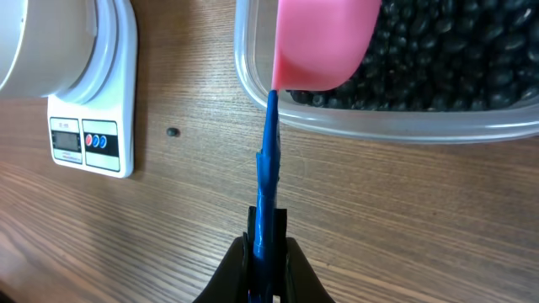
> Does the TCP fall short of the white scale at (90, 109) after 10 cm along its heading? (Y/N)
Y.
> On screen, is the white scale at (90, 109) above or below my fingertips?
Above.
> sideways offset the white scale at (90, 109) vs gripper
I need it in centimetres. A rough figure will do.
20 left
